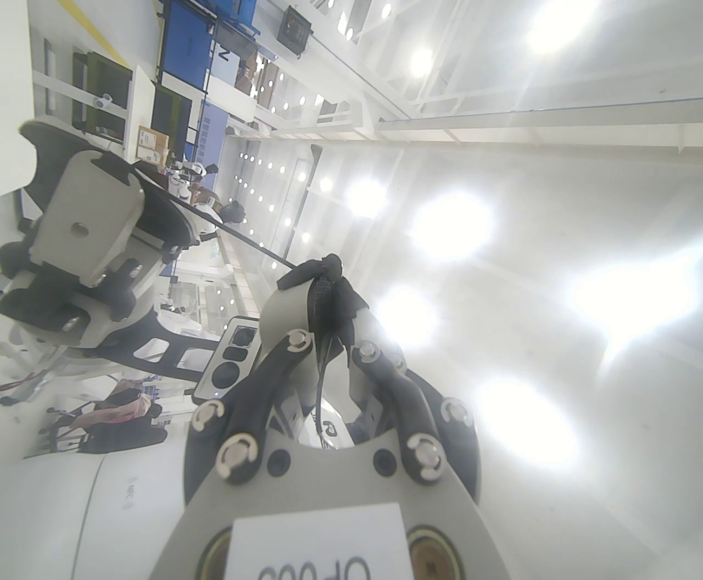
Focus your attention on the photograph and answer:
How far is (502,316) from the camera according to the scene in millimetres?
3731

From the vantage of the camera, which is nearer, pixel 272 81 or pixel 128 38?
pixel 128 38

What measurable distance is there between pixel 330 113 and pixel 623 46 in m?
4.891

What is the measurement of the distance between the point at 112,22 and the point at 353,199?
407.7cm

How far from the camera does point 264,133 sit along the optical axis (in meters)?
6.715

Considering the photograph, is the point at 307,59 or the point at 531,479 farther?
the point at 307,59

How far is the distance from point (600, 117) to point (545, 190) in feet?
3.093

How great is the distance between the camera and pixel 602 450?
3.040 m

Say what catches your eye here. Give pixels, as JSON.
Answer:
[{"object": "strap", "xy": [243, 234]}]

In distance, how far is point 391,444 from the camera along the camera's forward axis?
66mm

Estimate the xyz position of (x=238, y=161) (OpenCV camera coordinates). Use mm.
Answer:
(-2978, -3780, 7289)

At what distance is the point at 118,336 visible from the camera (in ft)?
0.581

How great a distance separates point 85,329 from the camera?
0.118 meters

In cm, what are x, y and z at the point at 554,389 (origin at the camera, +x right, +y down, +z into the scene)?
(294.5, 137.2, 333.8)

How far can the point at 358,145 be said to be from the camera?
5.689m

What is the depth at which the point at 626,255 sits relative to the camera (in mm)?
3060

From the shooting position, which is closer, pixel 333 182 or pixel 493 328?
pixel 493 328

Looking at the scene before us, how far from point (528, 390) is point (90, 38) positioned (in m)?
6.466
